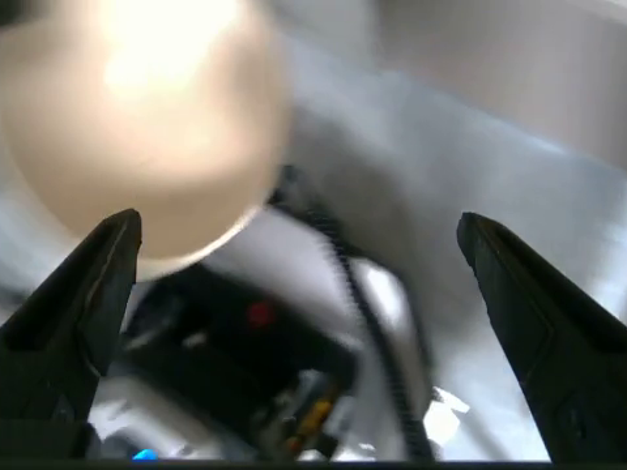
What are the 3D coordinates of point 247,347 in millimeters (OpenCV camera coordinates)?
(-90, 151, 571)

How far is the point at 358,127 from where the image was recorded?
0.712m

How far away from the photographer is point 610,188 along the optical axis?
66.0 cm

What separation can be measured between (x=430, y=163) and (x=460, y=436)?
44.1 cm

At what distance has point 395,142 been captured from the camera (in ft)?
2.311

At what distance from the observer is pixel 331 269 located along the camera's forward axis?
0.515m

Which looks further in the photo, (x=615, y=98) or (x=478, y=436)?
(x=478, y=436)

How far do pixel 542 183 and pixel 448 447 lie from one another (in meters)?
0.441

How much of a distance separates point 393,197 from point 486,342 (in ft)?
0.878

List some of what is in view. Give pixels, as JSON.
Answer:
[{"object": "cream bowl", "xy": [149, 131]}]

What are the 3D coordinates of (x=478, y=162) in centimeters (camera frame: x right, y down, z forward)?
(25.0, -11.2, 68.7)

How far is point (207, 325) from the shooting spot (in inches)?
22.98

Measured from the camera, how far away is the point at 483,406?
0.706m

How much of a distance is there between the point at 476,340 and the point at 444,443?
179 mm

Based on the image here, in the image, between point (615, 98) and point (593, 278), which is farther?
point (593, 278)

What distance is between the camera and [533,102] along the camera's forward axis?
19.95 inches

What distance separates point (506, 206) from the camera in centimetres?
68.4
